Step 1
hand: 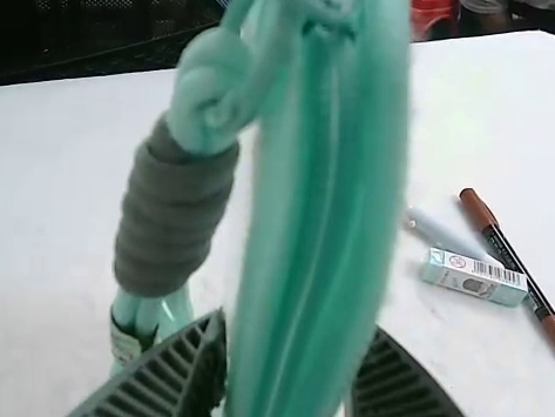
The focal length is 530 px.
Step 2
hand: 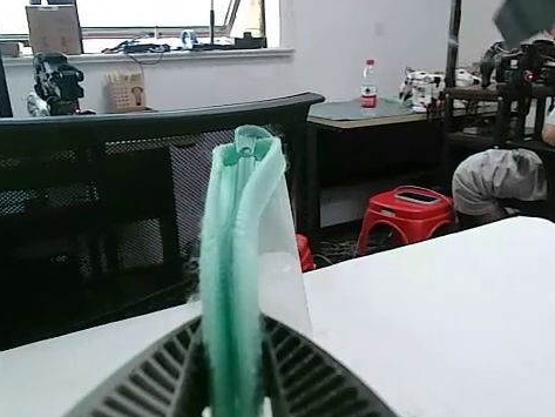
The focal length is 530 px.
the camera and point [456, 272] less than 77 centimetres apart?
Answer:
Yep
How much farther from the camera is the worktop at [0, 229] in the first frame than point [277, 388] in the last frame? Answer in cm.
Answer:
21 centimetres
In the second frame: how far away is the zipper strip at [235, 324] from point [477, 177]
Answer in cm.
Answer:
174 centimetres
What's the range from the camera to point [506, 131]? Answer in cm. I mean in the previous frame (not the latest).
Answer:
47 centimetres
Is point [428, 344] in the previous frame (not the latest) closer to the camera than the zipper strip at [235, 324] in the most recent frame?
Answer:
Nope
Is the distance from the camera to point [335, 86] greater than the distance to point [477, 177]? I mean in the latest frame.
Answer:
Yep
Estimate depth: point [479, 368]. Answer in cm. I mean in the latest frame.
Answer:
42 centimetres
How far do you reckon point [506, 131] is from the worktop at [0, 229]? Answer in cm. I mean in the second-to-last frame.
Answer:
41 centimetres
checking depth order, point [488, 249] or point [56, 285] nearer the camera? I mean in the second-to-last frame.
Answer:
Point [56, 285]
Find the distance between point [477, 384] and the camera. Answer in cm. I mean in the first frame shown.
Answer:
28 centimetres
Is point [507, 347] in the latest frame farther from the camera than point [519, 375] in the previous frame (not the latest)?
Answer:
Yep
